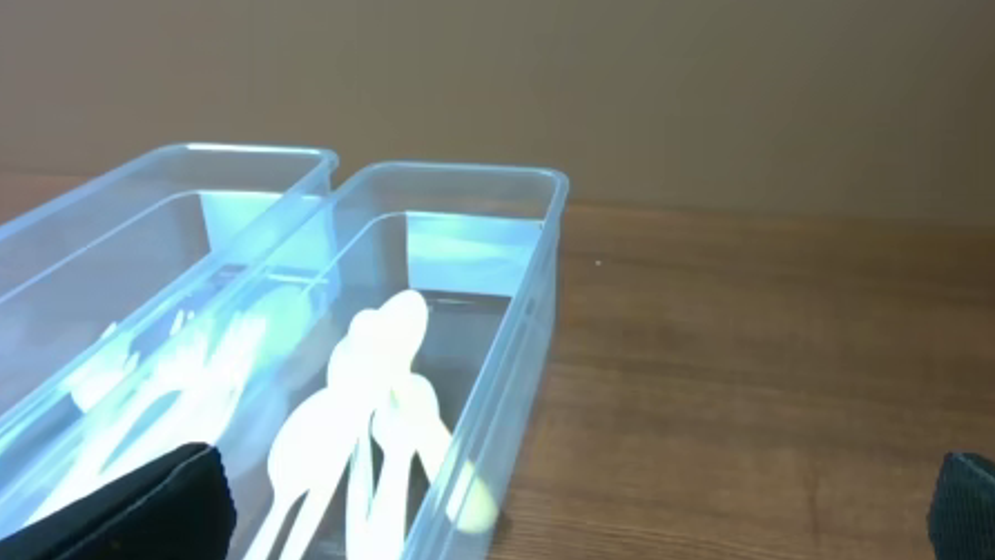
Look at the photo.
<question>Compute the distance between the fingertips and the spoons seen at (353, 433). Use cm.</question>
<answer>Approx. 29.6 cm</answer>
